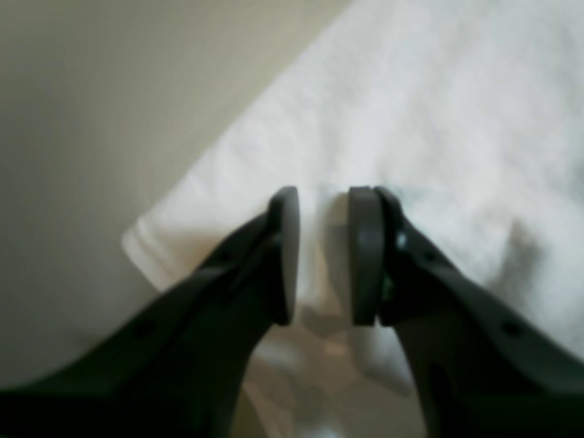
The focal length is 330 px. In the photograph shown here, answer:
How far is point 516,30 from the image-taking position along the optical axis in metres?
0.101

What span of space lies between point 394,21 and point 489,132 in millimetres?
54

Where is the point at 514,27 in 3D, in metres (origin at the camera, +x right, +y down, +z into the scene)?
(0.074, -0.064, 0.101)

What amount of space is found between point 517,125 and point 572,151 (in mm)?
20

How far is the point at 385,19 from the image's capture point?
0.391 ft

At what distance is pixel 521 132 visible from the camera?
108mm

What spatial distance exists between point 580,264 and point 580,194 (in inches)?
0.96

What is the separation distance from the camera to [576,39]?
3.71 inches

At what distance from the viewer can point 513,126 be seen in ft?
0.358

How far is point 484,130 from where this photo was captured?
0.371 feet

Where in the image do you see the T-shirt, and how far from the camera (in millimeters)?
(483, 121), 113 millimeters

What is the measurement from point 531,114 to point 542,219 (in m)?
0.037

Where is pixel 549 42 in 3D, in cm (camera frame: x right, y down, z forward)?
(8.4, -5.8, 9.8)

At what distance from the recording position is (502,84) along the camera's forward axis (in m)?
0.108

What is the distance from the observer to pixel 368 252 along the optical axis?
0.088 m
